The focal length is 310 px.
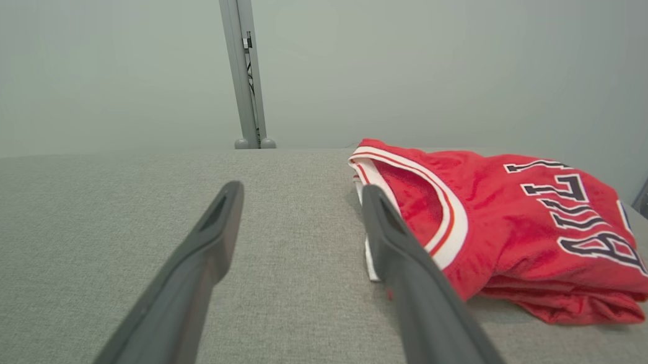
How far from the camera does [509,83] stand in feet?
2.192

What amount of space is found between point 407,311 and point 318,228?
0.238 m

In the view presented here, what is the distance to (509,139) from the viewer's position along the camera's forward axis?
29.16 inches

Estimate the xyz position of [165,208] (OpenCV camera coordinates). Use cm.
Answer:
(-18.2, 3.1, 33.7)

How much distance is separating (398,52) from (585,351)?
58.7cm

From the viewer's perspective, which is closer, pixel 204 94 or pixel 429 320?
pixel 429 320

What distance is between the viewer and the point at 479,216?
0.754ft

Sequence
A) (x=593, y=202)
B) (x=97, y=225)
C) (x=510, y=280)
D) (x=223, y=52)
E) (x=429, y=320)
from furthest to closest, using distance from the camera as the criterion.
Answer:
(x=223, y=52) → (x=97, y=225) → (x=593, y=202) → (x=510, y=280) → (x=429, y=320)

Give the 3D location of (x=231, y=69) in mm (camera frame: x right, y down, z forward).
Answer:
(-216, -264, 688)

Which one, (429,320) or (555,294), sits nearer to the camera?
(429,320)

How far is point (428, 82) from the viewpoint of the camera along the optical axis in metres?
0.680

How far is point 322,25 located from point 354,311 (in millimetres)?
581

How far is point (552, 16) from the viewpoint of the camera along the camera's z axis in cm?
59.2

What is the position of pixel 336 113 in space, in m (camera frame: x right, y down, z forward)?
(0.028, -0.166, 0.733)

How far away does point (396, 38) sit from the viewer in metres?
0.633

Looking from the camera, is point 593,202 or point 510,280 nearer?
point 510,280

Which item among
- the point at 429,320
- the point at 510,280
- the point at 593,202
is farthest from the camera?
the point at 593,202

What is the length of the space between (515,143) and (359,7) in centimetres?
48.5

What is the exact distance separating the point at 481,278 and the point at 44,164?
0.636 meters

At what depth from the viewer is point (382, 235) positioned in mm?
87

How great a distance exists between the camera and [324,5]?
606 mm

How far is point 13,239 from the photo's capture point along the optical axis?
299mm

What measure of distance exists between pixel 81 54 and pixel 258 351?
839 mm
